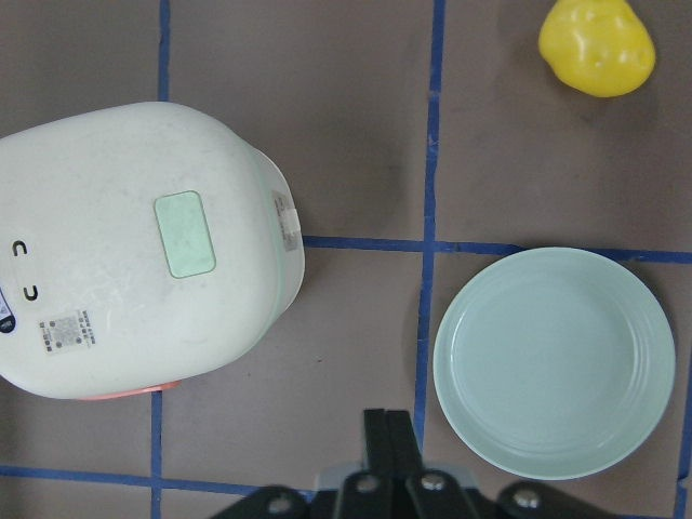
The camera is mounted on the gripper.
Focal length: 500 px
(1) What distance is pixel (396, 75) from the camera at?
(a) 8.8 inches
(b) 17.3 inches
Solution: (b)
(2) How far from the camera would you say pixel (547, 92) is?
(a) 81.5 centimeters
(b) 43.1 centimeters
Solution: (b)
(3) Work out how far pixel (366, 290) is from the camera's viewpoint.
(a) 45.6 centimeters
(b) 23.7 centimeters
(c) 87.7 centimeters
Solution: (a)
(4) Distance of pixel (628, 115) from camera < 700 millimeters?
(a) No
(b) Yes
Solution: (b)
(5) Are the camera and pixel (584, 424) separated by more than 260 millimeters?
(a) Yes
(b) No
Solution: (a)
